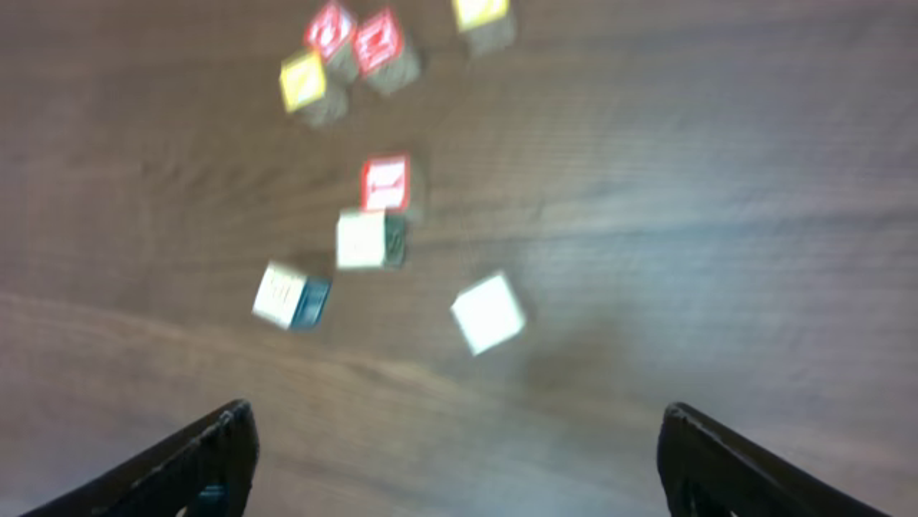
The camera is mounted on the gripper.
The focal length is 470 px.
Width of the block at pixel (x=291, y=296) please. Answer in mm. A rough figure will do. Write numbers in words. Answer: forty millimetres
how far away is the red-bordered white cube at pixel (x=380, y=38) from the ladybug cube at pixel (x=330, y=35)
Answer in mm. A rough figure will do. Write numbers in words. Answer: thirty-seven millimetres
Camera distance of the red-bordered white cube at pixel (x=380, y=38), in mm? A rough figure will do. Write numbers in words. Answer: two hundred eighty-three millimetres
